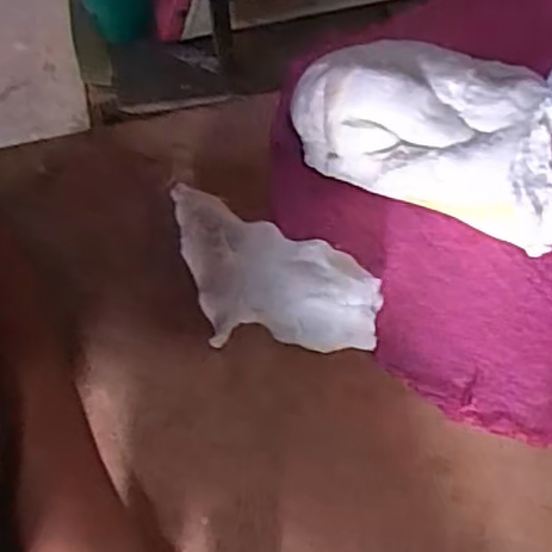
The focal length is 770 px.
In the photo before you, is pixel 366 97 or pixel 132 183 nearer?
pixel 366 97

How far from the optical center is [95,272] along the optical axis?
50.9cm

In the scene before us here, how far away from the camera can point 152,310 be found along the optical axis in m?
0.51

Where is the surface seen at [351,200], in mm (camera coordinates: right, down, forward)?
(50, -50, 511)

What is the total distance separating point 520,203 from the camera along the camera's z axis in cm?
45.3

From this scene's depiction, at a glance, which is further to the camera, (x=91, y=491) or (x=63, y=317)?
(x=63, y=317)

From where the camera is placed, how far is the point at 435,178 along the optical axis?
454 mm

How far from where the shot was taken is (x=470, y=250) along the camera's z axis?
50.5 centimetres

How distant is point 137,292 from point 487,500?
0.25 metres

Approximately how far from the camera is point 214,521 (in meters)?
0.47

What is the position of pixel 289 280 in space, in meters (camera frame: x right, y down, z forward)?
(0.008, 0.003, 0.461)

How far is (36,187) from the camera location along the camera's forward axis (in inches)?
20.80

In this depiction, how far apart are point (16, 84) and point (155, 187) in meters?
1.36

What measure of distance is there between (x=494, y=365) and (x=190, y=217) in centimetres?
21.2

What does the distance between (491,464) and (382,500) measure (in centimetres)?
7.1

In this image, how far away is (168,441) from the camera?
1.576 feet

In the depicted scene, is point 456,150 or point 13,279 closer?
point 456,150

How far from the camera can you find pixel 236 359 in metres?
0.49

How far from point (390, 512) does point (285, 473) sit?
6.7cm

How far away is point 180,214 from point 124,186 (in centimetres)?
5.7

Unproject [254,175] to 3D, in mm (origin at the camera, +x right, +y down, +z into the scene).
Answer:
(-14, -68, 526)

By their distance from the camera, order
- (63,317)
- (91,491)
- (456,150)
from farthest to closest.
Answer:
(63,317) > (456,150) > (91,491)

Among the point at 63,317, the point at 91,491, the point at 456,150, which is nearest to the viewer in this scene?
the point at 91,491
